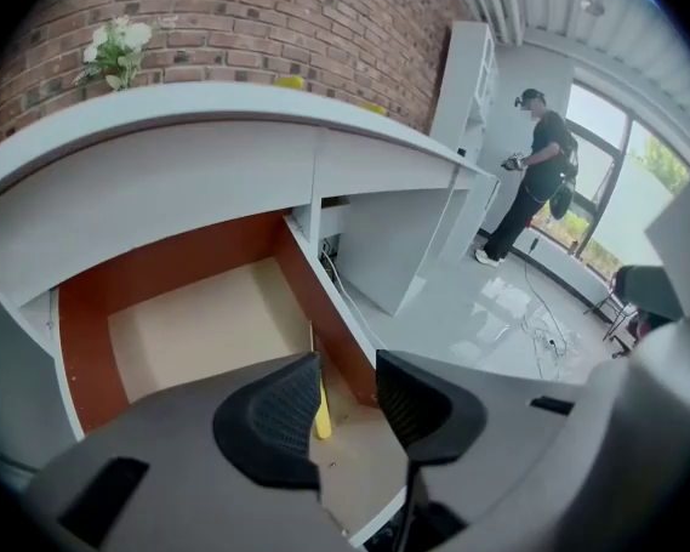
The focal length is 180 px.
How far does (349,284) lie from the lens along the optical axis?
1.013 m

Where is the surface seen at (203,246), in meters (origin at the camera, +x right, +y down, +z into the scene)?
(-0.167, -0.033, 0.183)

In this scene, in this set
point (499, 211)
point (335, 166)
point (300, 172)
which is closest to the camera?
point (300, 172)

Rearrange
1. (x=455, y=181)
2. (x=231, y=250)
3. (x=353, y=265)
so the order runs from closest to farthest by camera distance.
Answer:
(x=231, y=250), (x=455, y=181), (x=353, y=265)

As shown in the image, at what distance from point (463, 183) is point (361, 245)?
0.504 meters

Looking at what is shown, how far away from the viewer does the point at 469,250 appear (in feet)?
5.316

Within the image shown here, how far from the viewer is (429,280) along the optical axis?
115.8 cm

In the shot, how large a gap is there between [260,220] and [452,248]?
4.751 feet

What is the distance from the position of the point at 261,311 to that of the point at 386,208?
0.614 metres

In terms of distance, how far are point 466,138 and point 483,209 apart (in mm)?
972

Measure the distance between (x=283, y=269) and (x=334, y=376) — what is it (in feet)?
0.576

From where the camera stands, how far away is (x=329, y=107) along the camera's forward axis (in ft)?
0.265

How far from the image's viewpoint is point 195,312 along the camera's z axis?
20.3 centimetres

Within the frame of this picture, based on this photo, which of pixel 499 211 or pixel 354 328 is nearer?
pixel 354 328

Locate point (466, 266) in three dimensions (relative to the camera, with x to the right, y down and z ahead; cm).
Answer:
(103.9, -7.7, 139.0)

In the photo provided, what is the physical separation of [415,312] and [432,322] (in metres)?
0.105

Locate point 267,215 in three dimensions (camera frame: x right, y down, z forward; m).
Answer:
(-0.092, -0.071, 0.200)

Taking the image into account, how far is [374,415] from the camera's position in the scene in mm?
197

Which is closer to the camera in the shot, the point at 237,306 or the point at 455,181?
the point at 237,306

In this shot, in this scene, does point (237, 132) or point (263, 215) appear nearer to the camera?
point (237, 132)

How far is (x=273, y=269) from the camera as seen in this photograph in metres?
0.280

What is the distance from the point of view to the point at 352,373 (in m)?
0.219

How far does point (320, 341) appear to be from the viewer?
0.848ft
